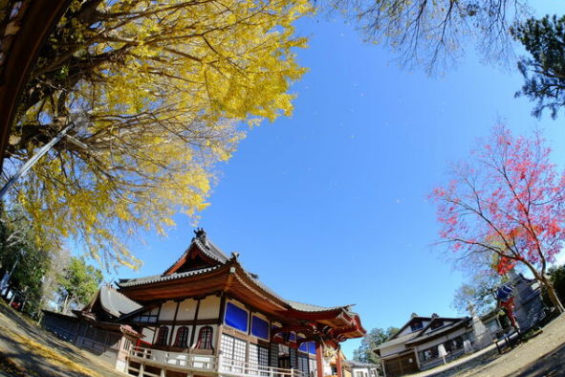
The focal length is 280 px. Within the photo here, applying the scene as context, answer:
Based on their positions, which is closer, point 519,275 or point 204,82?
point 204,82

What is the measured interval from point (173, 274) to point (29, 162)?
10.4 metres

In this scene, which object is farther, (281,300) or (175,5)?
(281,300)

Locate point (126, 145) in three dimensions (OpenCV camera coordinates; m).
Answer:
(-3.84, -1.06, 6.83)

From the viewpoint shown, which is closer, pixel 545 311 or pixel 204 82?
pixel 204 82

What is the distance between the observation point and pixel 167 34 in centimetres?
455

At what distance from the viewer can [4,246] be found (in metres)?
21.2

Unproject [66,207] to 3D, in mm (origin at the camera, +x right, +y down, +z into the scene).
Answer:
(-5542, 463, 7182)

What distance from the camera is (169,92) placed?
6069 millimetres

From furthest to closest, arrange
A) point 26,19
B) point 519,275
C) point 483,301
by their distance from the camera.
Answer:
1. point 483,301
2. point 519,275
3. point 26,19

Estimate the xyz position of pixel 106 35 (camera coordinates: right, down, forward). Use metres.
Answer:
(-3.08, -2.68, 4.81)

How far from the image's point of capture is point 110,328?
15363mm

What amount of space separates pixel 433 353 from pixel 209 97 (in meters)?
32.8

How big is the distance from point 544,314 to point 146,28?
69.1 ft

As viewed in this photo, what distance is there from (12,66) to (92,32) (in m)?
1.87

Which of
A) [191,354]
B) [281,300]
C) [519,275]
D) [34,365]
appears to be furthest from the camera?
[519,275]

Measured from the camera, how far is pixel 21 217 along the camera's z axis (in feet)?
64.6

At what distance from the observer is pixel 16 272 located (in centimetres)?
2285

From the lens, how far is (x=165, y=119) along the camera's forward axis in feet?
20.7

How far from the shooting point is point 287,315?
1329 cm

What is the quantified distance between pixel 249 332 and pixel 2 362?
9.19 metres

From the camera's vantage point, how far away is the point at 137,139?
6880mm

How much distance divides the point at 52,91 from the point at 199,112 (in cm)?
291
